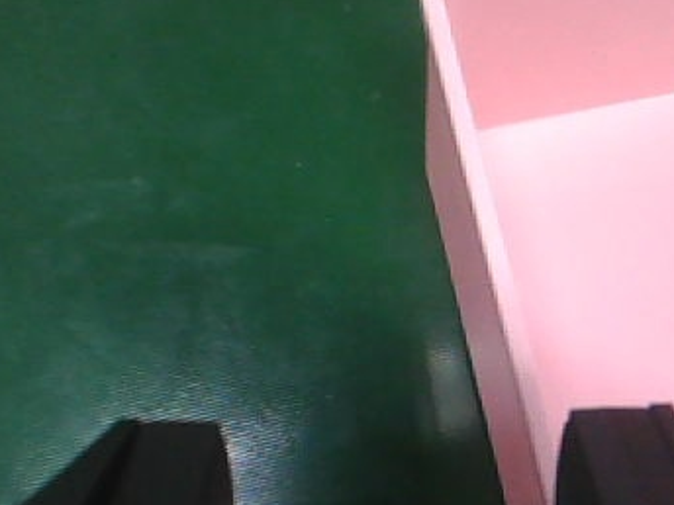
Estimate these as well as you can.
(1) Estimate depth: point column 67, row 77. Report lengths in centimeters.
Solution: It's roughly 30.7 centimeters from the lens.
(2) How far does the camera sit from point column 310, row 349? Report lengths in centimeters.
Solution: 28.3 centimeters from the camera.
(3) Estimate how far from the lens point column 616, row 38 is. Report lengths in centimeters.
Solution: About 25.8 centimeters from the camera.
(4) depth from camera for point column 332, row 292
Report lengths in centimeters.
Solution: That's 28.8 centimeters.
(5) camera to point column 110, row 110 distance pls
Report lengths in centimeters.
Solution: I'd say 30.4 centimeters.
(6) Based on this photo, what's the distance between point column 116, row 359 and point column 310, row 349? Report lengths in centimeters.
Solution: They're about 5.5 centimeters apart.
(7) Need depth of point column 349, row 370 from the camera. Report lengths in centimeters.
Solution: Close to 28.2 centimeters.
